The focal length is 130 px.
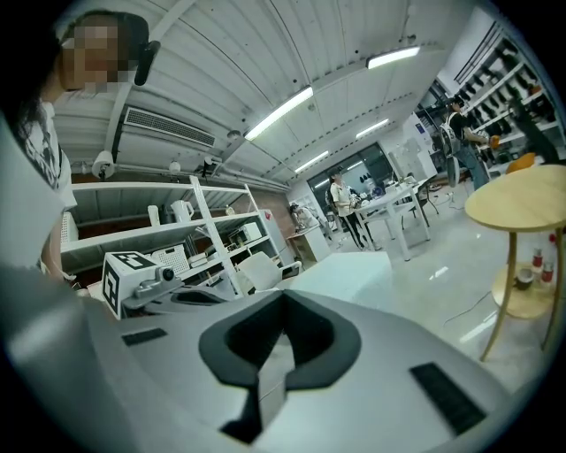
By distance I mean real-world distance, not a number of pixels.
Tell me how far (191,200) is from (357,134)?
14.971 ft

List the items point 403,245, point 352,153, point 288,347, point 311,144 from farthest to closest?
point 352,153
point 311,144
point 403,245
point 288,347

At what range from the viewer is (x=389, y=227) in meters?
1.952

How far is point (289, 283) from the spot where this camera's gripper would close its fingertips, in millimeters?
1434

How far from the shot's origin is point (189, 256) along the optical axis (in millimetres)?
1516

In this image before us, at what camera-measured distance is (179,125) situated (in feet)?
3.871

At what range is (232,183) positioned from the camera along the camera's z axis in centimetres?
306.8

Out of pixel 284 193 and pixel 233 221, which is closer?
pixel 233 221

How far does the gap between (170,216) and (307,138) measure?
3.621 m

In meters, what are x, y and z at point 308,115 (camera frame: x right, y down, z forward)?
(0.557, -2.333, 2.342)

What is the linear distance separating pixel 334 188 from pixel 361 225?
2.455 ft

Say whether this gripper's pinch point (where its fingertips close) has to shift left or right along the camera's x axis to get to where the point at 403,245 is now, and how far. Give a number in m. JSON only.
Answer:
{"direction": "right", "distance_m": 1.467}

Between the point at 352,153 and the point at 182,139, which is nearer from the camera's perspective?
the point at 182,139

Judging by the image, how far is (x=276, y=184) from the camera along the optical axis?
14.552 feet

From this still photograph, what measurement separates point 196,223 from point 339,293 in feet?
4.333

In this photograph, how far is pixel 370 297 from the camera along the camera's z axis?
421 mm

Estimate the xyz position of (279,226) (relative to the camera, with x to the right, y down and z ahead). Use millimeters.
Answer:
(-97, 37, 4205)

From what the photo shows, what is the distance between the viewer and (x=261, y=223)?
2226 mm

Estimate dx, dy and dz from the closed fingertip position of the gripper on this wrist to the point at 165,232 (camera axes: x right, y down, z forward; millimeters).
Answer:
(-987, 10, 820)

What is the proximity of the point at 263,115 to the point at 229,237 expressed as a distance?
219.5 centimetres

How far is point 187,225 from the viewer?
1098 mm

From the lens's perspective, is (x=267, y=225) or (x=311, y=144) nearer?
(x=267, y=225)

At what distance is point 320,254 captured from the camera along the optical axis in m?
3.012

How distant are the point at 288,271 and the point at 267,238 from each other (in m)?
0.637

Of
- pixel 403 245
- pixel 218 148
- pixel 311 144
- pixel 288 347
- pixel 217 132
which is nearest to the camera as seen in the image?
pixel 288 347

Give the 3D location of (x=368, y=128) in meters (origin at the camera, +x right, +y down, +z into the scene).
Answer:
(2.564, -2.861, 3.037)

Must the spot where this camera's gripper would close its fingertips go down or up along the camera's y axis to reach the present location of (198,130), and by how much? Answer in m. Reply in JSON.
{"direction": "up", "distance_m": 1.367}
